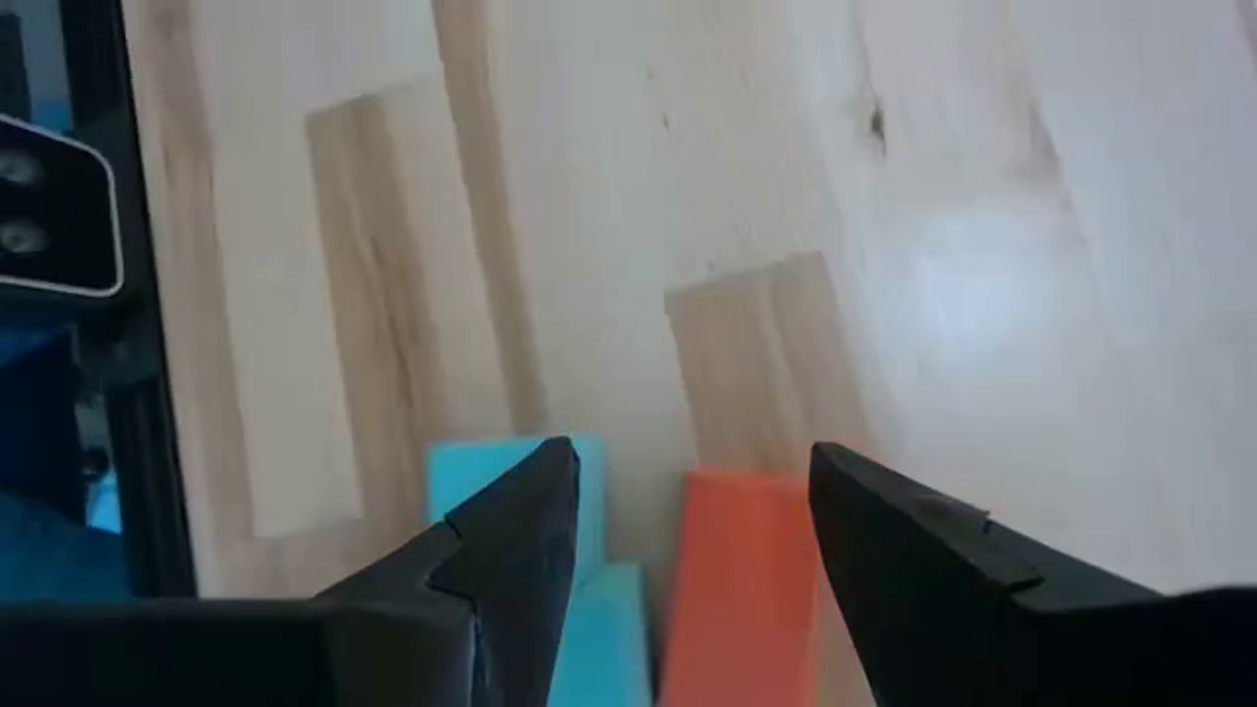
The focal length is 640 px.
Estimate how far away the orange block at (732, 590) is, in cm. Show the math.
Real size ≈ 2.8 cm
Endpoints: (674, 587), (819, 595)
Size in pixels = √((819 − 674)² + (595 − 587)²) = 145 px
Depth = focal length × real size / size in pixels = 640 × 2.8 / 145 = 12.4 cm
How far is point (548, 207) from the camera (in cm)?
16.0
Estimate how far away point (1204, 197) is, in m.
0.129
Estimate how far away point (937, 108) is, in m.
0.142
